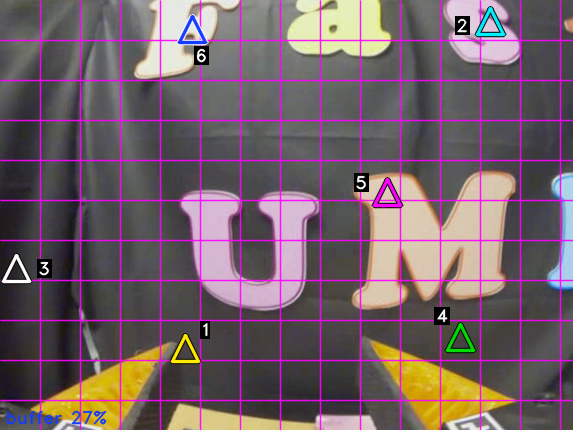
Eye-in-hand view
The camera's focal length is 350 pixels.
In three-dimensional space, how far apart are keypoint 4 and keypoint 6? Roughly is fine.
The distance is about 1111 millimetres.

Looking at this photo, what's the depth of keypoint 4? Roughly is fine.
Its depth is about 658 millimetres.

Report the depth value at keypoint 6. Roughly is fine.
It's about 800 millimetres away.

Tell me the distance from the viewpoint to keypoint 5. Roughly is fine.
Close to 694 millimetres.

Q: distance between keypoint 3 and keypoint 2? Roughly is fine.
Around 1391 millimetres.

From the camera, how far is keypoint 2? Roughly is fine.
It's roughly 650 millimetres from the lens.

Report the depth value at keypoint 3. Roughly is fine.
It's 642 millimetres away.

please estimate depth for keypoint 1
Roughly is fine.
It's 793 millimetres away.

